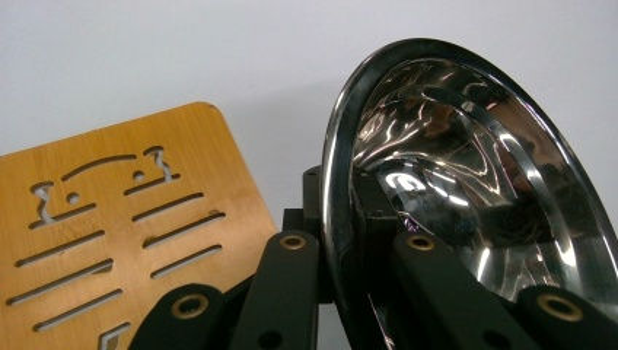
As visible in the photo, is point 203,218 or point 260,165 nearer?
point 203,218

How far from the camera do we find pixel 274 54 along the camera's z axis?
0.743 ft

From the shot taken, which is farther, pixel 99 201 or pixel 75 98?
pixel 75 98

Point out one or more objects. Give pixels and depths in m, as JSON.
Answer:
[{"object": "bowl", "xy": [335, 190], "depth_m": 0.082}, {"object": "slotted bamboo board", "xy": [110, 225], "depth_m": 0.155}]

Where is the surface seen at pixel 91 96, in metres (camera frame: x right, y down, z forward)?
(-0.130, -0.047, 0.187)

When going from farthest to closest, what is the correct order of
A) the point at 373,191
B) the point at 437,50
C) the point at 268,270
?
the point at 437,50 > the point at 373,191 > the point at 268,270

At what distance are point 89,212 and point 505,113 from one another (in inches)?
8.72

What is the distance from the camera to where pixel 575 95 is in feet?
0.903

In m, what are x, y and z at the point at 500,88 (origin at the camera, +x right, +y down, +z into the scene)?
(0.100, -0.045, 0.164)

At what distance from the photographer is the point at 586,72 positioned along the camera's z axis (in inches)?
11.50

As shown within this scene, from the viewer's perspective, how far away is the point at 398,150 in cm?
17.3

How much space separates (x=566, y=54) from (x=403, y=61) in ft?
0.924

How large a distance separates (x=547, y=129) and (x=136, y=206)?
217 mm

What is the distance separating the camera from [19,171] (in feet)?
0.516

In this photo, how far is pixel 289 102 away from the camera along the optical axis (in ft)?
0.696

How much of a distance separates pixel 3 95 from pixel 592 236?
318mm

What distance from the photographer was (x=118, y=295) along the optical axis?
0.469 feet

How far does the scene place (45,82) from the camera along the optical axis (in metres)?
0.185
